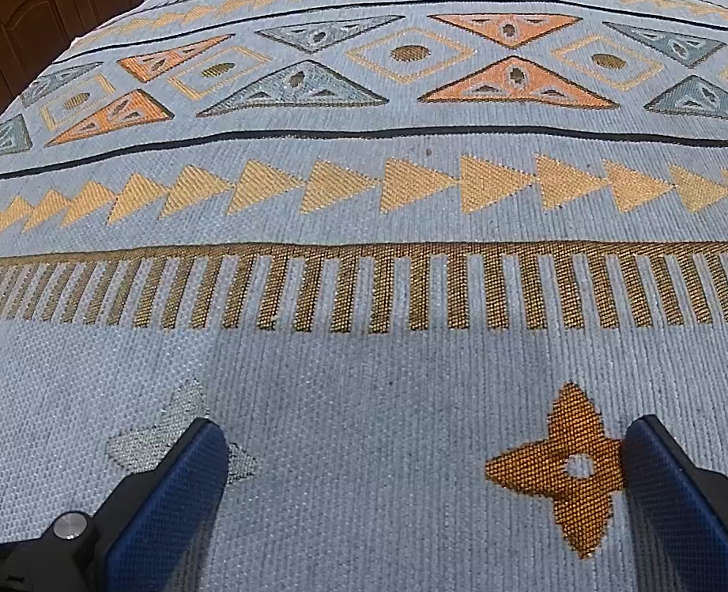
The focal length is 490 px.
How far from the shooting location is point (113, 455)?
0.118m

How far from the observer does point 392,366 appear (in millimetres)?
125

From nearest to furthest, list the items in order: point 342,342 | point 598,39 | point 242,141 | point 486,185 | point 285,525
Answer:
point 285,525, point 342,342, point 486,185, point 242,141, point 598,39

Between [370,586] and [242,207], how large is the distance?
0.414 feet

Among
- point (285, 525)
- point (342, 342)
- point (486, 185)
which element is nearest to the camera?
point (285, 525)

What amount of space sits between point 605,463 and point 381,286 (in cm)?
7.8

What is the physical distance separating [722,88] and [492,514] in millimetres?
239

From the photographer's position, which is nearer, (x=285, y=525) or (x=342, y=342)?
(x=285, y=525)

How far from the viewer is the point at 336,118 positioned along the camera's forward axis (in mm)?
192

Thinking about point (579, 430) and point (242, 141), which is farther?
point (242, 141)

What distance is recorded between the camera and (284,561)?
0.099 meters

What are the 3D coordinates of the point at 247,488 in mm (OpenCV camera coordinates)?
(-29, 47, 110)

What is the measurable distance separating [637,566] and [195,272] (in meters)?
0.149

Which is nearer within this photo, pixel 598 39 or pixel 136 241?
pixel 136 241

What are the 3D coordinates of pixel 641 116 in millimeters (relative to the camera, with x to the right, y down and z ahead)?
(118, -78, 176)

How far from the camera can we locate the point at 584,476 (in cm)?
10.1

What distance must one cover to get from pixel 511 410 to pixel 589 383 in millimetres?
22

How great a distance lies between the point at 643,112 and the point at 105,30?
381 mm

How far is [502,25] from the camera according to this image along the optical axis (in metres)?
0.227

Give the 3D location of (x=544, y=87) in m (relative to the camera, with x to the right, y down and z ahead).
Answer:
(0.078, -0.093, 0.193)

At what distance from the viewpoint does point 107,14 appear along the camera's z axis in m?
1.266

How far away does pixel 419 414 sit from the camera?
117mm

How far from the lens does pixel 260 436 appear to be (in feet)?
0.387
